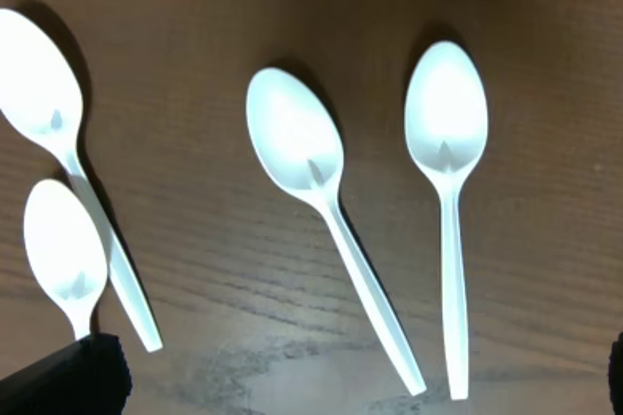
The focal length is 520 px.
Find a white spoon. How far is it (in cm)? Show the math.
Position in the image: (64, 249)
Edges: (33, 188), (93, 308)
Size in pixels = √((93 - 33)² + (308 - 188)²) = 134 px
Real size ≈ 6.2 cm
Distance = focal length · real size / size in pixels = 520 · 6.2 / 134 = 24.1 cm
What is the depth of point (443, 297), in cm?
24.8
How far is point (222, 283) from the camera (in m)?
0.247
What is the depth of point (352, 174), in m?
0.244
